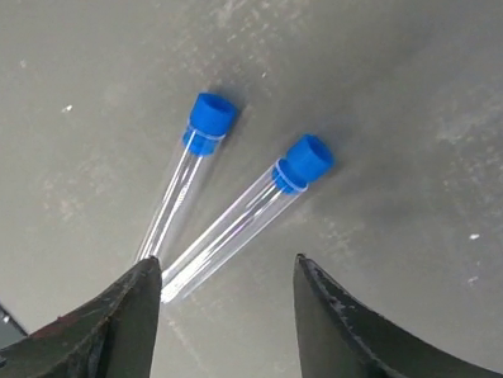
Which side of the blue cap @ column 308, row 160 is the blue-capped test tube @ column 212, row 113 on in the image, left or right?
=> left
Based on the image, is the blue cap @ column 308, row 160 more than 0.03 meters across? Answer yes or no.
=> No
